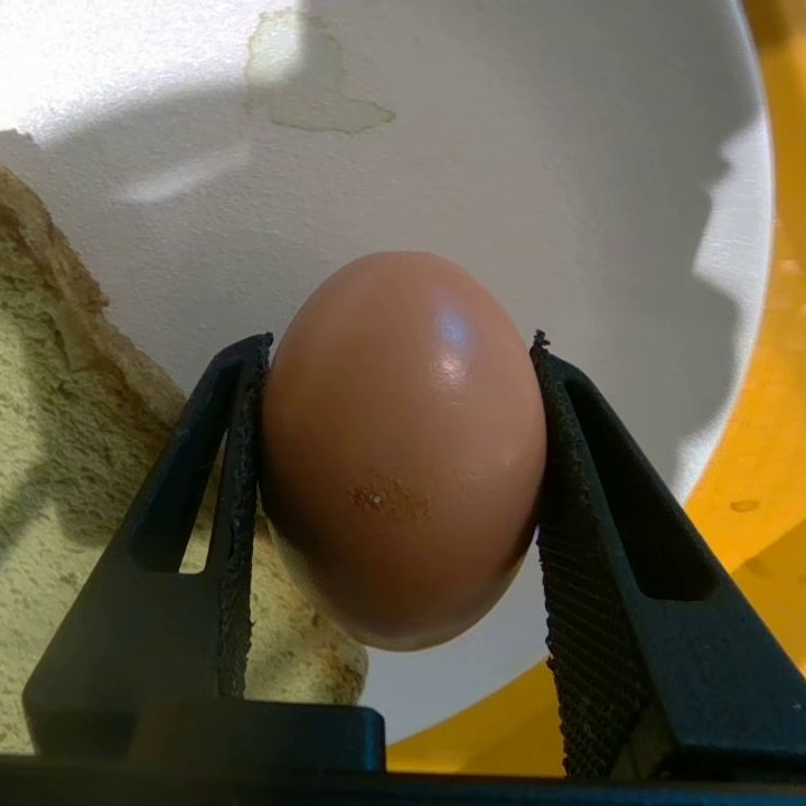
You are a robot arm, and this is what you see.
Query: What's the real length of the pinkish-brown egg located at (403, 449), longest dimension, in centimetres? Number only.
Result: 5.7
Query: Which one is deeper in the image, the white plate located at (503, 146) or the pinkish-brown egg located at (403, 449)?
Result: white plate
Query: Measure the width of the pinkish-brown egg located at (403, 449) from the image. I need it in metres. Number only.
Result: 0.039
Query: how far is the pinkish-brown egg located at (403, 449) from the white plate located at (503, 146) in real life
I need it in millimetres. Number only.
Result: 54
